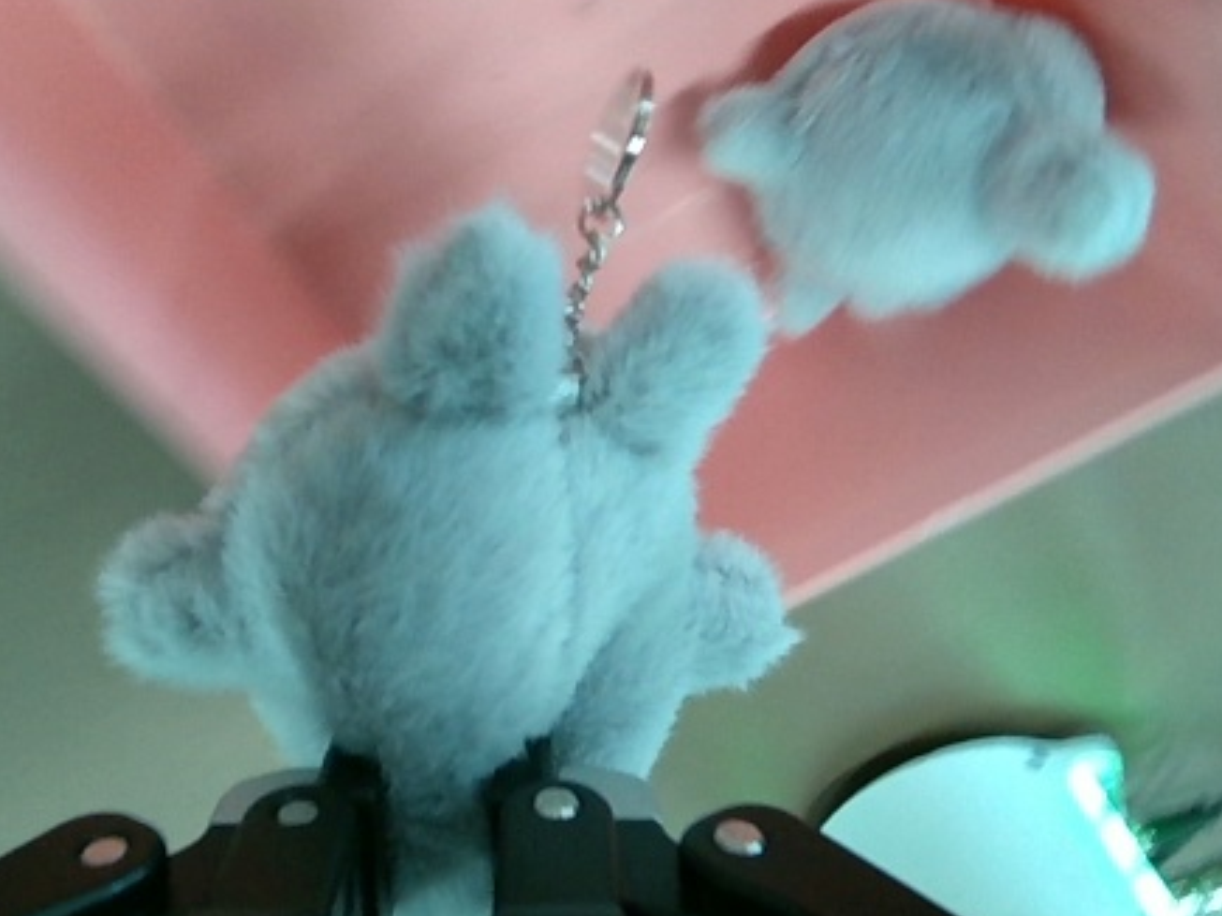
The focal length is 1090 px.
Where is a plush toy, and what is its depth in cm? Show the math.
Pixel: (931, 147)
Edge pixels: (745, 185), (1101, 118)
Size in pixels = √((1101 − 745)² + (185 − 118)²) = 362 px
Physical size ≈ 8.6 cm
Distance from the camera = focal length × physical size / size in pixels = 1090 × 8.6 / 362 = 25.9 cm
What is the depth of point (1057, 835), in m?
0.49
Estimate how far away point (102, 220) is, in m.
0.24
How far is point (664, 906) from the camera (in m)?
0.11
